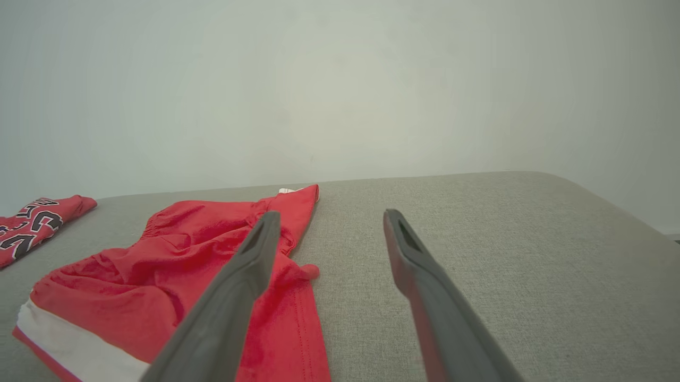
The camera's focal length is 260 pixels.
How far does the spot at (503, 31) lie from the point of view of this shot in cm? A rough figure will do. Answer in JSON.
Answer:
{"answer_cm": 51}
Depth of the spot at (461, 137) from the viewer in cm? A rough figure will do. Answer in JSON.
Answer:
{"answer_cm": 60}
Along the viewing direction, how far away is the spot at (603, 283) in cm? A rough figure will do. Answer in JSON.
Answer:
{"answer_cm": 23}
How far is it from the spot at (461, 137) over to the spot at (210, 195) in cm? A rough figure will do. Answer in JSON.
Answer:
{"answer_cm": 55}
